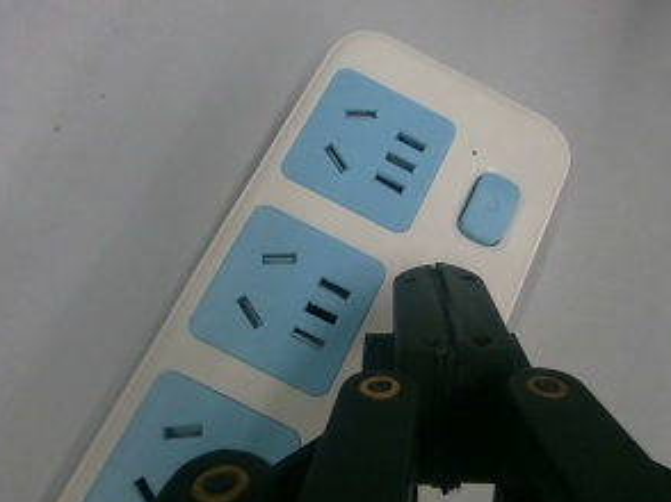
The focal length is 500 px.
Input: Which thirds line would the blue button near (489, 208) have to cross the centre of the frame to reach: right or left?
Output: left
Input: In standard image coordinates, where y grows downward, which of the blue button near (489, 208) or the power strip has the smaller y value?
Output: the blue button
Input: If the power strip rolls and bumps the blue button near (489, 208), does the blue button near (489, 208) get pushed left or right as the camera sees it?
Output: right
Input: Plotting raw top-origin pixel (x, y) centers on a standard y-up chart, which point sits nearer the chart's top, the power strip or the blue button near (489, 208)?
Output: the power strip
